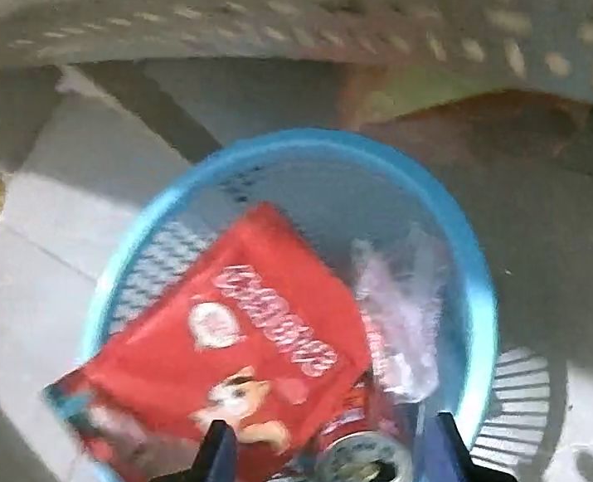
Compute the depth of the point at [56, 333] in camera coordinates.
Options: 39.3cm | 68.2cm

68.2cm

Compute the depth of the point at [267, 7] in camera coordinates.
Options: 15.9cm | 30.6cm | 59.1cm

15.9cm

Compute the depth of the point at [418, 214] in camera coordinates.
Options: 73.1cm | 51.7cm | 25.9cm | 36.6cm

25.9cm

Compute the depth of the point at [36, 199] in camera coordinates.
Options: 145.5cm | 247.2cm | 50.4cm | 85.7cm

85.7cm

Compute the depth of the point at [391, 101] in camera coordinates.
Options: 67.8cm | 37.8cm

37.8cm

